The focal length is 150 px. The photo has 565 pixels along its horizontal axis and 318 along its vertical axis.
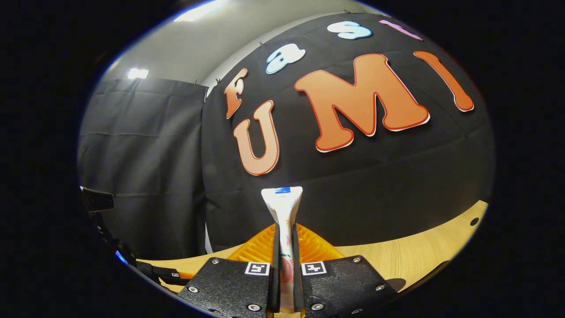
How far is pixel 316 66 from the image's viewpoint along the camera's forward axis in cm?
38.8

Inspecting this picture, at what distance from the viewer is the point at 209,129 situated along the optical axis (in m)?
0.809

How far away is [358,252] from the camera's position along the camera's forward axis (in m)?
0.297

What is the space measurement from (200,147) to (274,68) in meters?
0.701

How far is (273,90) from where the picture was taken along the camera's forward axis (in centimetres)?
51.3

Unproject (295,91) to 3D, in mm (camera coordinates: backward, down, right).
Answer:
(-445, -290, 39)

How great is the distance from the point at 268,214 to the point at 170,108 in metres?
0.994

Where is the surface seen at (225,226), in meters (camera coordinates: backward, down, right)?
(-0.671, 0.404, -0.328)

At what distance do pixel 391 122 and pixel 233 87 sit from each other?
87.3 centimetres

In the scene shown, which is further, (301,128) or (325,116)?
(301,128)

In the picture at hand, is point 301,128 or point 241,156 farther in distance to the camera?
point 241,156

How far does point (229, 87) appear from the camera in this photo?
0.774 m

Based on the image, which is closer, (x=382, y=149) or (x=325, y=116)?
(x=382, y=149)

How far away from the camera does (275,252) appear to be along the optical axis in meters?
0.081

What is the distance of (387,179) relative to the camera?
0.282 m

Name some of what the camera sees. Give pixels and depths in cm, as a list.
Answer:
- toothpaste [282, 208]: 14.1 cm

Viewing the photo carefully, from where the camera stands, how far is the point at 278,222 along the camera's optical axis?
0.131m

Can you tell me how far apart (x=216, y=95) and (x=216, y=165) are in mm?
642
